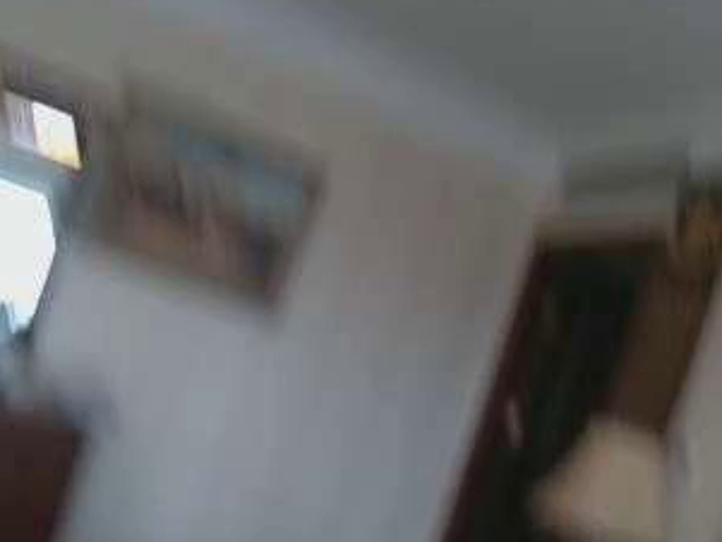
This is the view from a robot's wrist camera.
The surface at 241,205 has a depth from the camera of 3.63 meters.
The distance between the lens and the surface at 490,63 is 3.58 meters.
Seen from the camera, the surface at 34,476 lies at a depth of 2.87 meters.
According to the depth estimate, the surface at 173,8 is 3.54 meters from the camera.
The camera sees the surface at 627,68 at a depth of 3.25 meters.
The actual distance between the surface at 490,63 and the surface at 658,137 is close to 0.68 meters.
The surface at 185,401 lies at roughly 3.55 meters from the camera.
